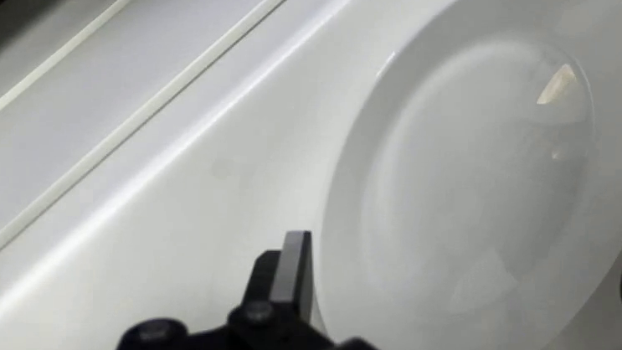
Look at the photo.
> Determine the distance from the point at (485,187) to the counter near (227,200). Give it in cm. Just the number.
11.6
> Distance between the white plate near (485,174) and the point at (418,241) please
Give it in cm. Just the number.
4.2
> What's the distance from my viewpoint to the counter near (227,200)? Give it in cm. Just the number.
19.2
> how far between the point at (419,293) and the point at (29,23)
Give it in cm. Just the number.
46.9
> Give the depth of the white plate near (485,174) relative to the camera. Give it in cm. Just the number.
24.2
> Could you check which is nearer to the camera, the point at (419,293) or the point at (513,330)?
point at (419,293)
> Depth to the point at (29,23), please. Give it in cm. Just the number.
54.9
